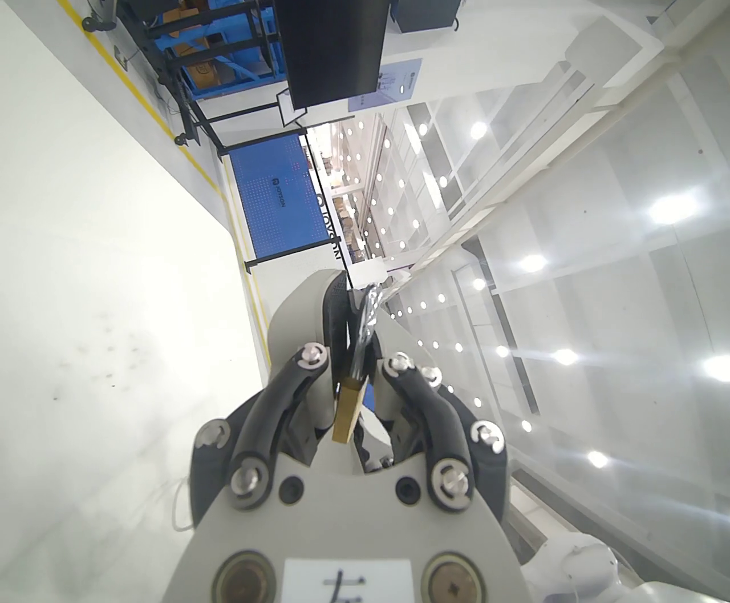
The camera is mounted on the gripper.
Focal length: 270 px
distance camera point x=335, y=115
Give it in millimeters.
Roughly 3412 millimeters.
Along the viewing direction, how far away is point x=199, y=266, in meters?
Its depth is about 0.460 meters.
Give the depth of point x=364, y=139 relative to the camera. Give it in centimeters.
729.0 centimeters from the camera.
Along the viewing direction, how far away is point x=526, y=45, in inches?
It's 127.3 inches away.
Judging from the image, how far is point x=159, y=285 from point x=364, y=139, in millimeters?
About 8230 millimeters.
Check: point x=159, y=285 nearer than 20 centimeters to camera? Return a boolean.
false
